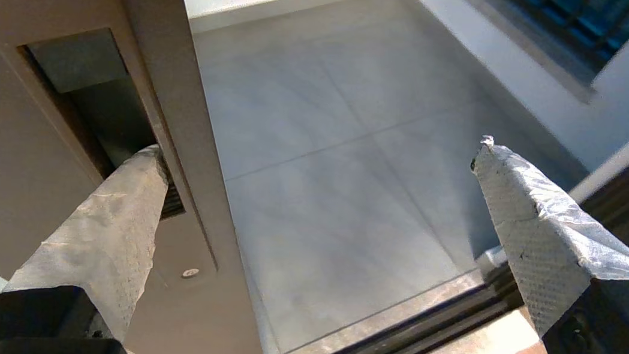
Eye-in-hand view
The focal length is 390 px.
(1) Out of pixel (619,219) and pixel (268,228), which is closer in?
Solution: The nearer to the camera, of pixel (619,219) and pixel (268,228), is pixel (619,219).
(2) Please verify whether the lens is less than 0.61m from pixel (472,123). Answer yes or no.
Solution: no
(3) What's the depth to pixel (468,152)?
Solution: The z-distance from the camera to pixel (468,152) is 1.42m.
